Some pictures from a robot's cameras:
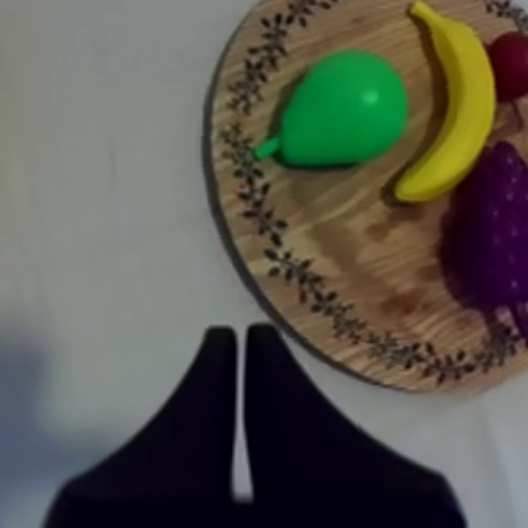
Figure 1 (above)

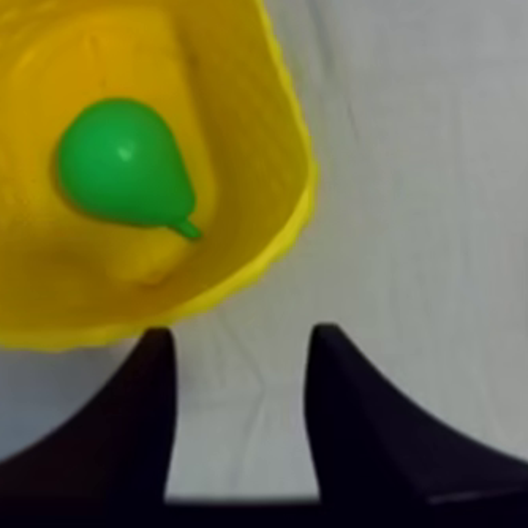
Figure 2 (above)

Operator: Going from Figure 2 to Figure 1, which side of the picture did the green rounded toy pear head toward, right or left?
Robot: right
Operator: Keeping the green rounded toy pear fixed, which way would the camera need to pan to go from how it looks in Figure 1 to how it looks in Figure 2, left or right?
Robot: right
